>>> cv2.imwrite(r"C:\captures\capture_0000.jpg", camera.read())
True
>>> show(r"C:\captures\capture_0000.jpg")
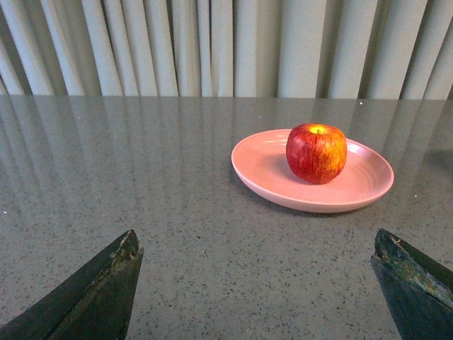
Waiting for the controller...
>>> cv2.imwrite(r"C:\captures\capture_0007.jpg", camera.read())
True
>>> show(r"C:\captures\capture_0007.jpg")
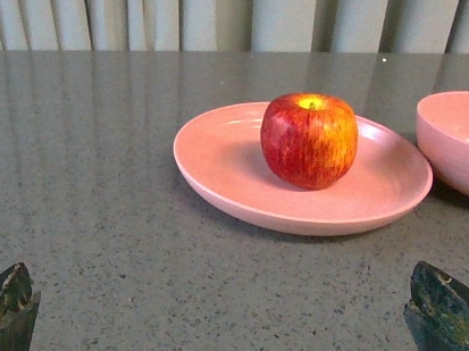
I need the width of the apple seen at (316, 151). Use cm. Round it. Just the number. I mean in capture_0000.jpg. 7
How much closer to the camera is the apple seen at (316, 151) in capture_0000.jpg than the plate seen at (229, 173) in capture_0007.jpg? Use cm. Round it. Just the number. 6
